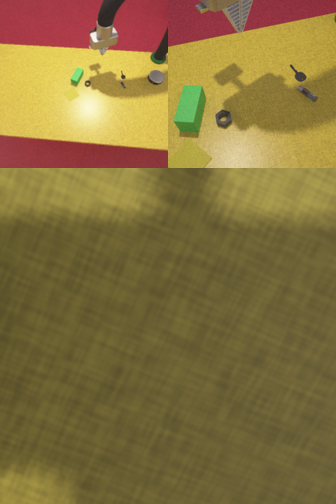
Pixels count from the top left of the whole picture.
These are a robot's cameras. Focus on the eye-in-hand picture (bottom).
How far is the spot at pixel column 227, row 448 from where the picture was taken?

11.3 in

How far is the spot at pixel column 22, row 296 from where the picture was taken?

10.4 in

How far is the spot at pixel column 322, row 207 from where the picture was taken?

9.8 in

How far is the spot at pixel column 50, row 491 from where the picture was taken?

11.6 in

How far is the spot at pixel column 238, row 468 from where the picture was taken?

11.4 in

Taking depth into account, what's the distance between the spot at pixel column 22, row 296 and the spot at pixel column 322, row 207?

3.7 in

